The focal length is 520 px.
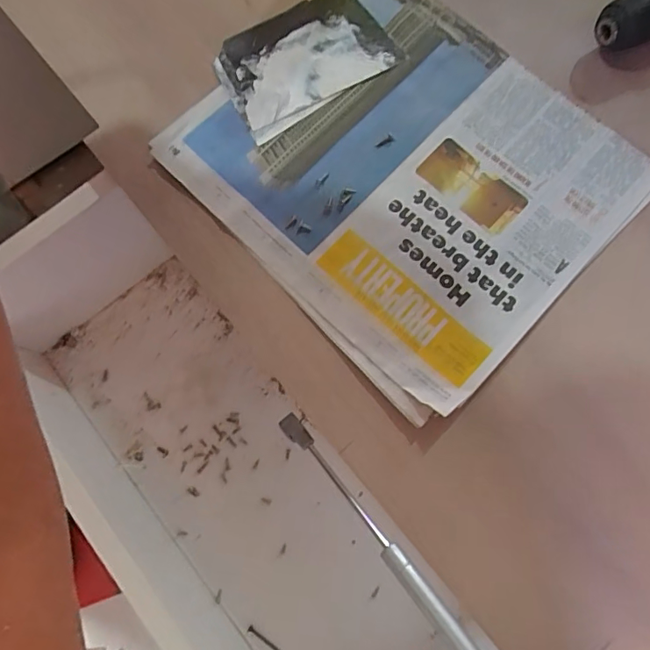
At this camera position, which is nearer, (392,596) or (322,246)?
(322,246)

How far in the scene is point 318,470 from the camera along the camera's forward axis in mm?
531

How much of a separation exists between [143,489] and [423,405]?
1.093 ft

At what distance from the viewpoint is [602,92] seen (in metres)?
0.411

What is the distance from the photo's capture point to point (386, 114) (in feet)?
1.334

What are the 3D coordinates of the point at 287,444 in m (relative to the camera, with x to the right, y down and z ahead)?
(-0.039, 0.124, 0.542)

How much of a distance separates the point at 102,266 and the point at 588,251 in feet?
1.500

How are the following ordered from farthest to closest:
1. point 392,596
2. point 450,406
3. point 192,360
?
1. point 192,360
2. point 392,596
3. point 450,406

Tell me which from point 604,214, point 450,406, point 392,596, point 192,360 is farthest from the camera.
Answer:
point 192,360

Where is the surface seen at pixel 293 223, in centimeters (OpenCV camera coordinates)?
(-2.4, -7.9, 39.6)

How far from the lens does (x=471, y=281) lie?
1.257 feet

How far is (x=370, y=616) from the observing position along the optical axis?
50.6 cm

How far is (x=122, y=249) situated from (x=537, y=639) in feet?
1.572

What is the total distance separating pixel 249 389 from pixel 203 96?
28.9cm

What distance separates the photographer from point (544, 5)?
0.470 meters

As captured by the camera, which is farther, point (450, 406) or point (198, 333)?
point (198, 333)

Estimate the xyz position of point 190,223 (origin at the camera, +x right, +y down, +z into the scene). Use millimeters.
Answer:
(-105, -80, 404)

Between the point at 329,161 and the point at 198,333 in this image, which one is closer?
the point at 329,161

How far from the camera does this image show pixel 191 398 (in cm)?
55.8

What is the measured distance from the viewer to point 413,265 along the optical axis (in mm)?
385

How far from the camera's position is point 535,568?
13.86 inches

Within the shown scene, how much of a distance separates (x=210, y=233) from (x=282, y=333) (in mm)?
97
